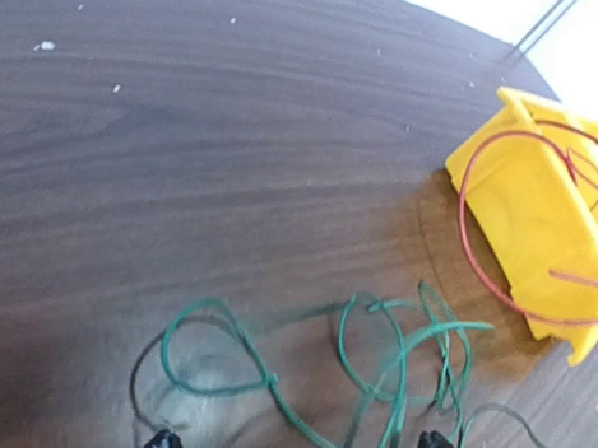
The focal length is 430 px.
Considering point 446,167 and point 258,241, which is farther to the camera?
point 446,167

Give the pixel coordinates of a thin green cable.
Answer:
[272, 381]

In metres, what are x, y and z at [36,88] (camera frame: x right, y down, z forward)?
(-0.135, -0.071, 0.185)

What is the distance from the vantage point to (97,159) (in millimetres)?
182

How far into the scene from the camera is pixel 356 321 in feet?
0.657

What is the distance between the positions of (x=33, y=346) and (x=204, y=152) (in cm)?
12.5

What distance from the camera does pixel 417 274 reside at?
0.772ft

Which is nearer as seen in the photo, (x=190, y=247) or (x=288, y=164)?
(x=190, y=247)

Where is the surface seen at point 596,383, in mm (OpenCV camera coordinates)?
(236, 125, 268)

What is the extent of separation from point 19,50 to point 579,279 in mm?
333

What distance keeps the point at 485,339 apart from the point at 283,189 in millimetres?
148

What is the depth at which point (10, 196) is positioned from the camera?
0.153m

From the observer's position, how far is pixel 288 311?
187 millimetres

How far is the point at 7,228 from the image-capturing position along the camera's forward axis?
0.478 ft

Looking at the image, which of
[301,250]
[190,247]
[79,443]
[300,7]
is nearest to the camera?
[79,443]

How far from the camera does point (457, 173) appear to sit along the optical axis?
29.4cm

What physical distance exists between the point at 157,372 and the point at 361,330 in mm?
97

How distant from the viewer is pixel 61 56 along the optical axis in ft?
0.667
